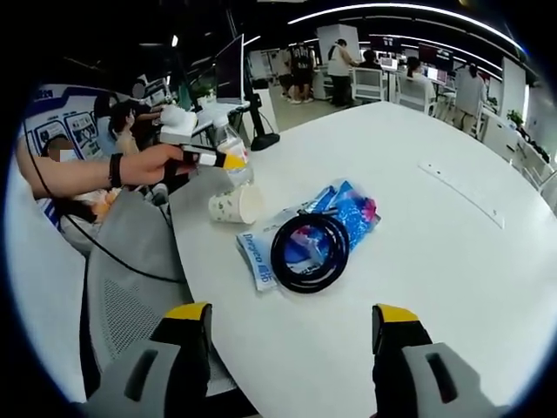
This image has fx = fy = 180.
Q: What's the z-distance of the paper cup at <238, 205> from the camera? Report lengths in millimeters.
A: 302
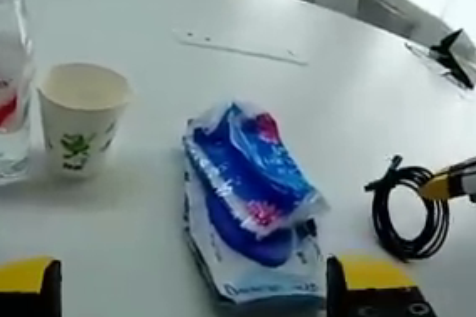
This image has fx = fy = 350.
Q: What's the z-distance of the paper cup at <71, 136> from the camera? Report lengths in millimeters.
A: 252
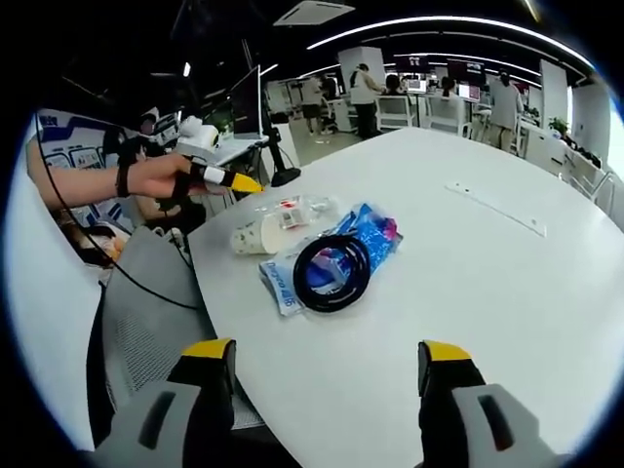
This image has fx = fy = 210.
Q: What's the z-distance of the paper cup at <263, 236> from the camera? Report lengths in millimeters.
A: 344
